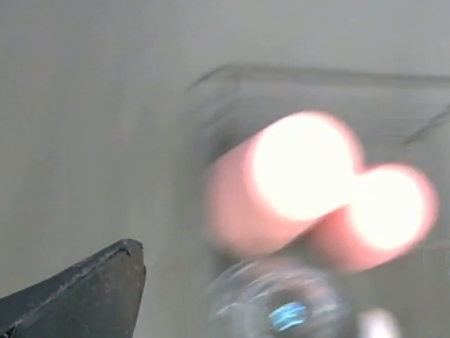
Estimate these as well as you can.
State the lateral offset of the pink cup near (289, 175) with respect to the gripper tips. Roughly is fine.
3 mm left
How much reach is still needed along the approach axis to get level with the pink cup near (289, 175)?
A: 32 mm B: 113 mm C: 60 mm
B
